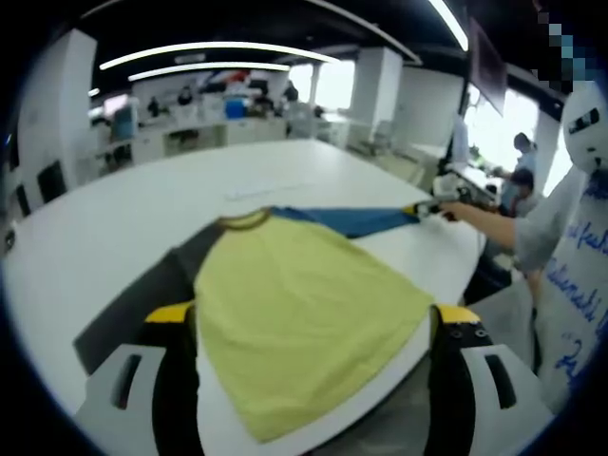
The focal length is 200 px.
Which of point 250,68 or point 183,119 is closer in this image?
point 183,119

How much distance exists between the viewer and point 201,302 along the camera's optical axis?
0.265 meters

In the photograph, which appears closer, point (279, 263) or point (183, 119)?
point (279, 263)

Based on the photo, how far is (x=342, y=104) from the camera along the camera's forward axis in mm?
4426

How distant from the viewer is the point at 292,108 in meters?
2.415

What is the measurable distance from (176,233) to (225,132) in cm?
215.0

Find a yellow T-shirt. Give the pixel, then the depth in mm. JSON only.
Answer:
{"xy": [294, 313], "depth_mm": 285}

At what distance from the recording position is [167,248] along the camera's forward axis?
35.3 cm

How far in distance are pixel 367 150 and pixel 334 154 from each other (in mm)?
2974

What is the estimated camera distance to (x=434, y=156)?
1885mm

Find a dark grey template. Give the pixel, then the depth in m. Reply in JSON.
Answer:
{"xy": [204, 245], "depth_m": 0.378}

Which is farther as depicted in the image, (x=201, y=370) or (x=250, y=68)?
(x=250, y=68)

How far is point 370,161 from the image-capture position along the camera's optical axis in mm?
3480

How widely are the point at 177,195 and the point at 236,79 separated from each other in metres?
5.985

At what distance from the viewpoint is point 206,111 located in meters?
1.906

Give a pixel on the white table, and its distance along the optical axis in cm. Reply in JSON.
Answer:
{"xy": [142, 210], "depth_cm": 44.4}

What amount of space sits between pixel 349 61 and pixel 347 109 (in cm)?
140.2

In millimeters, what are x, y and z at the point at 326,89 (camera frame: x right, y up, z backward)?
(402, 3595, -4642)

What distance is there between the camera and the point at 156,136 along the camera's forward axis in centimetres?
156.5

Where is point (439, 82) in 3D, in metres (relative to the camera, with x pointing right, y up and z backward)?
(2.925, 3.202, -3.081)
